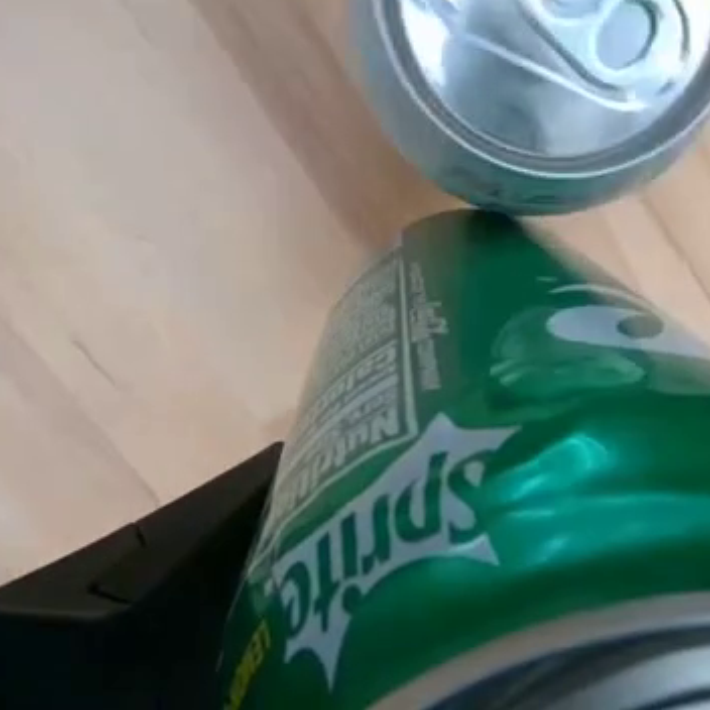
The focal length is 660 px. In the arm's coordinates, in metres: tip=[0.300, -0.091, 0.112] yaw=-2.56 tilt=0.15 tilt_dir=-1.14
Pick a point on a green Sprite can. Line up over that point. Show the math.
Green Sprite can: pixel (579, 489)
Going straight down, the gripper lands at: (476, 336)
Error right in the image ≈ -0.001 m
Error up in the image ≈ 0.019 m, after correcting for the viewing angle (in raw pixels, the point is below the landing spot)
Image right, in the arm's axes = (cos(yaw), sin(yaw)) = (cos(-2.56), sin(-2.56)) = (-0.836, -0.549)
Image up, in the arm's axes = (-sin(yaw), cos(yaw)) = (0.549, -0.836)
Move = error right × image right + error up × image up = -0.001 × (-0.836, -0.549) + 0.019 × (0.549, -0.836) = (0.011, -0.015) m
Goal = tip + move = (0.300, -0.091) + (0.011, -0.015) = (0.311, -0.106) m
Distance to move = √(0.011² + (-0.015)²) = 0.019 m
Lined up already (within 0.02 m)? 0.019 < 0.02, so yes
